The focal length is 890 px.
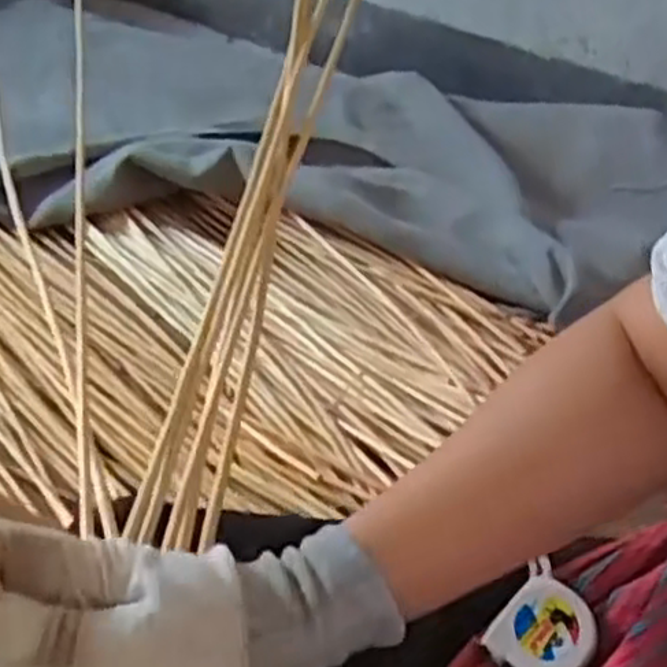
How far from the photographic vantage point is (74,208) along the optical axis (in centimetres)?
130.4

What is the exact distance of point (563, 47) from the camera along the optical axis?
1546mm

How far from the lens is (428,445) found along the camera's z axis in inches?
39.09

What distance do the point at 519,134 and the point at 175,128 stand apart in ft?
1.899

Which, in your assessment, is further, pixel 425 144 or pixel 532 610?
pixel 425 144

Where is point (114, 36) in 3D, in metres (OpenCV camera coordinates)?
(-0.414, -0.564, 1.677)

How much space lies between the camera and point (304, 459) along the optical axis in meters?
0.998

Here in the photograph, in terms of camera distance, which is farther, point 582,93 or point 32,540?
point 582,93

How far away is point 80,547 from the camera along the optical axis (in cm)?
36.7

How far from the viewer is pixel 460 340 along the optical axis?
1091mm

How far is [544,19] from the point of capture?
1.520 m

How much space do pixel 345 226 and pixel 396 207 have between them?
97 millimetres

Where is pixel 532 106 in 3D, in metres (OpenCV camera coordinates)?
(0.358, -0.411, 1.563)

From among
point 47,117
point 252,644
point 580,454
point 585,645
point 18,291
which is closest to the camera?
point 252,644

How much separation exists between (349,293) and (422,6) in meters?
0.727

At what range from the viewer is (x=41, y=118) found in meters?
1.516

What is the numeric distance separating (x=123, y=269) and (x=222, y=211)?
16.9 cm

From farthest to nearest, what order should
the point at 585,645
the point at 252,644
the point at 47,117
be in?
the point at 47,117, the point at 585,645, the point at 252,644

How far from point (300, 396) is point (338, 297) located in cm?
14.9

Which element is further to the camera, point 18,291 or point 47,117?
point 47,117

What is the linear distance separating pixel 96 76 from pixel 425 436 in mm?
854

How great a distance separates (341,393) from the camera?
105.7 cm

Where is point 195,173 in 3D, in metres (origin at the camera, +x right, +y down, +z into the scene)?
(-0.195, -0.228, 1.262)
